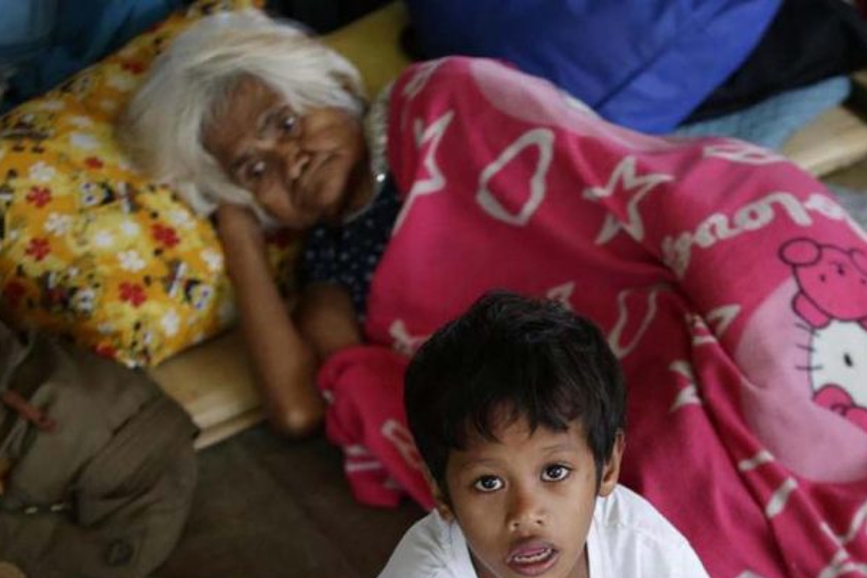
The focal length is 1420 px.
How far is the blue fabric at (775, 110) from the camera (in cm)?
227.7
